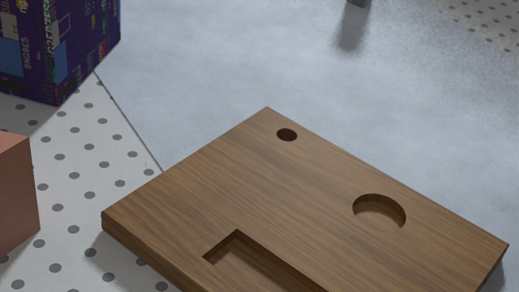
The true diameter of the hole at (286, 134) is 1.0 centimeters.
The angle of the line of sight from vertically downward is 51 deg.
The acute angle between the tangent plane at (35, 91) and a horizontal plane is 90 deg.
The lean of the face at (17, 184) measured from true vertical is 0 deg.
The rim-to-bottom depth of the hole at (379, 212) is 0.5 centimeters.
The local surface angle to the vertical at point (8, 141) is 70 deg.
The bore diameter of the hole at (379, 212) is 2.4 centimeters.
